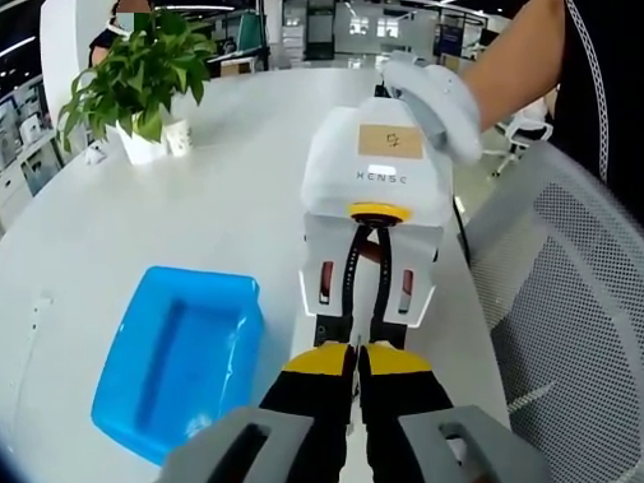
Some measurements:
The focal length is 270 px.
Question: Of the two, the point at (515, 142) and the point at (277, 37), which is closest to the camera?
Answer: The point at (515, 142)

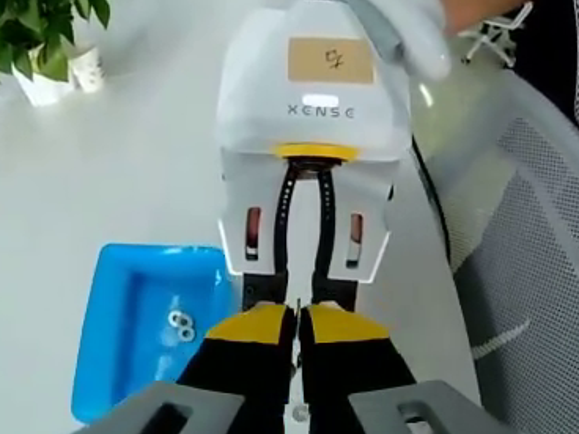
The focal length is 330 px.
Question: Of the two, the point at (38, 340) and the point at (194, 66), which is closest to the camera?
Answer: The point at (38, 340)

